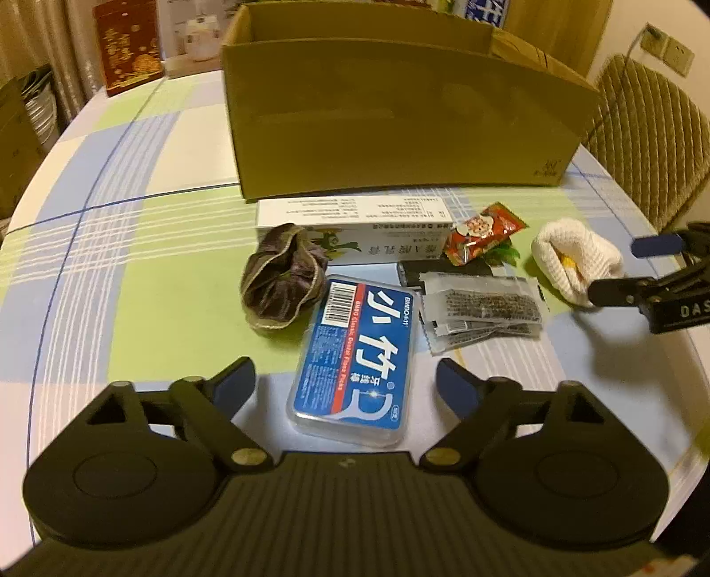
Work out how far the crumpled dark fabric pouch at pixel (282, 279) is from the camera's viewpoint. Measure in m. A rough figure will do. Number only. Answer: 0.17
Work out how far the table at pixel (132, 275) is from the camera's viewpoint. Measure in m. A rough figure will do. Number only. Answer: 0.21
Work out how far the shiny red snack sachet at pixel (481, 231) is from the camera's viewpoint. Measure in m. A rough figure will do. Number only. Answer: 0.23
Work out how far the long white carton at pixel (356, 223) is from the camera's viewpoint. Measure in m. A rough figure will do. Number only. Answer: 0.20
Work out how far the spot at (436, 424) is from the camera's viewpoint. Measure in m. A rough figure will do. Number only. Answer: 0.17
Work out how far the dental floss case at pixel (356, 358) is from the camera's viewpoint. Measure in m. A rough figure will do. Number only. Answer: 0.15
